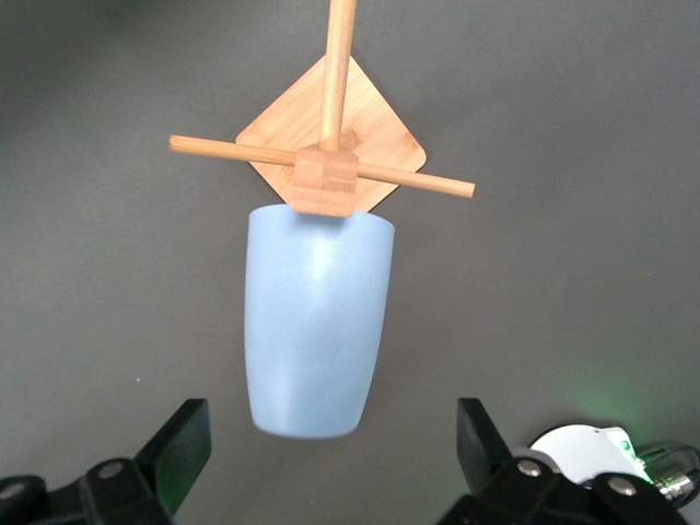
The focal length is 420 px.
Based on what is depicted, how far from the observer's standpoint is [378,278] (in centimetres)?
21.4

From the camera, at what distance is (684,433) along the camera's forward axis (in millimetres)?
627

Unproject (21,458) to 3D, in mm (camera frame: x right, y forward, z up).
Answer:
(-467, 592, -274)

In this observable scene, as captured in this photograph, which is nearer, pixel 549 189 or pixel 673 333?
pixel 549 189

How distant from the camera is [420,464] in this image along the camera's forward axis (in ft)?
2.04

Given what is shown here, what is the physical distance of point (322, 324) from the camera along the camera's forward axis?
195 mm

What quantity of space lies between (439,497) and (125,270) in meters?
0.55

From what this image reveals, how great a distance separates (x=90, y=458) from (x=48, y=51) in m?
0.53

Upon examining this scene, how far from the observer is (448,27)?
1.532ft

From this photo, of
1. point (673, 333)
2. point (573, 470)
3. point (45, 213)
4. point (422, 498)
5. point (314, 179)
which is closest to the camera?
point (314, 179)

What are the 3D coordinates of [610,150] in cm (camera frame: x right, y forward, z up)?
(31.4, 51.1, 13.9)

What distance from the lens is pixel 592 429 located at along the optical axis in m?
0.60

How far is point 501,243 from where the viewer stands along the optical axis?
1.760 feet

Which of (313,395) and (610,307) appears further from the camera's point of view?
(610,307)

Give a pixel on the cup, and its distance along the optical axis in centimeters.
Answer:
(315, 323), 19.5 centimeters

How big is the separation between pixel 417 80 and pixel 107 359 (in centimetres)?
52.7

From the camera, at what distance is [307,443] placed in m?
0.60

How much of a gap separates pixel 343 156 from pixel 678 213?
558 mm
